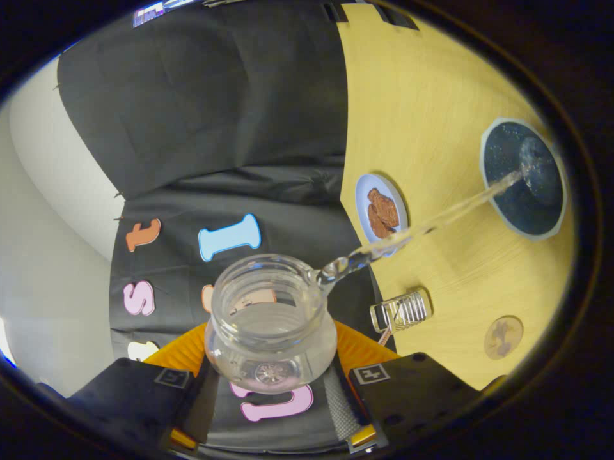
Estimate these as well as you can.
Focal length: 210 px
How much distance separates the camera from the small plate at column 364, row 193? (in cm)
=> 51.4 cm
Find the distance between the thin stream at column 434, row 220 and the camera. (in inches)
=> 11.7 in
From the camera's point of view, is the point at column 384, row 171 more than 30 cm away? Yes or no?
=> yes
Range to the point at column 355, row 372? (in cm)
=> 7.0 cm
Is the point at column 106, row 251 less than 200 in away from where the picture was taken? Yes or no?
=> yes
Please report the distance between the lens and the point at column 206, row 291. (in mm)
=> 733 mm
